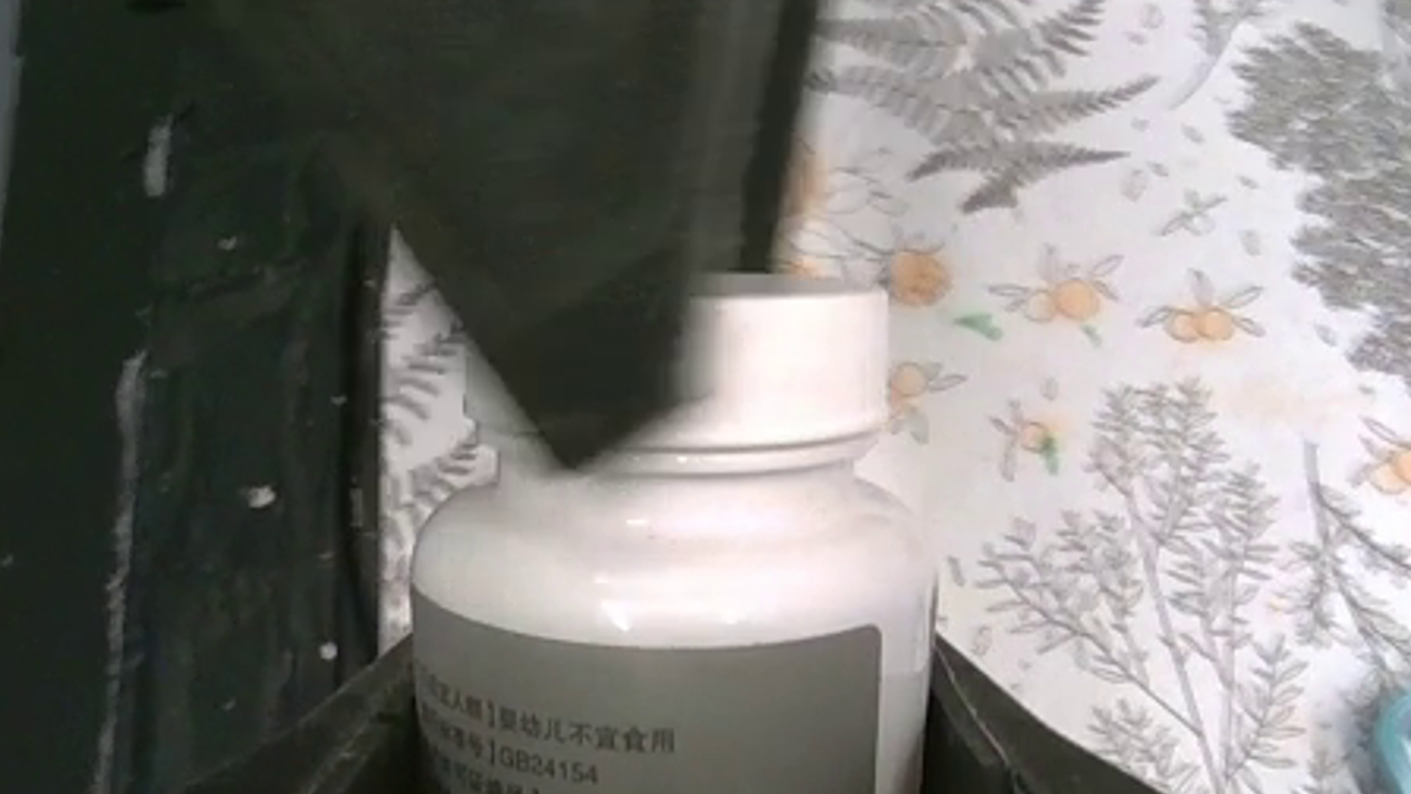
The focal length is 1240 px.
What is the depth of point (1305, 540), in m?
0.31
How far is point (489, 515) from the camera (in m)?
0.11
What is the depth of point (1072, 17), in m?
0.37
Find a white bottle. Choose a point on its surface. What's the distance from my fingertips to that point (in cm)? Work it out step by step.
Where the fingertips would meet: at (679, 655), depth ≈ 14.9 cm
White bottle: at (672, 641), depth ≈ 9.7 cm
Ahead = object depth - fingertip depth = 9.7 - 14.9 = -5.2 cm
Right of the fingertips ≈ 0.0 cm
Down from the fingertips ≈ -0.8 cm
Distance = √(ahead² + right² + down²) = √((-5.2)² + 0.0² + (-0.8)²) = 5.3 cm
